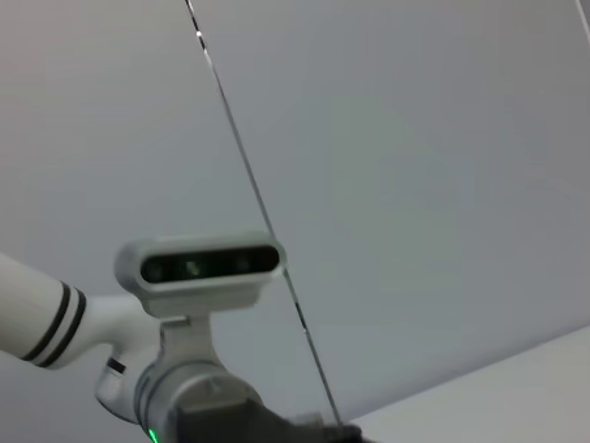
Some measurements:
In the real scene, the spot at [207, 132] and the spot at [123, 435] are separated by 327 mm, point to point.
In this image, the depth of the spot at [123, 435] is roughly 813 mm.
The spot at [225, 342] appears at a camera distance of 837 mm.
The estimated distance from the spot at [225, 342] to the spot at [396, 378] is 192 mm.
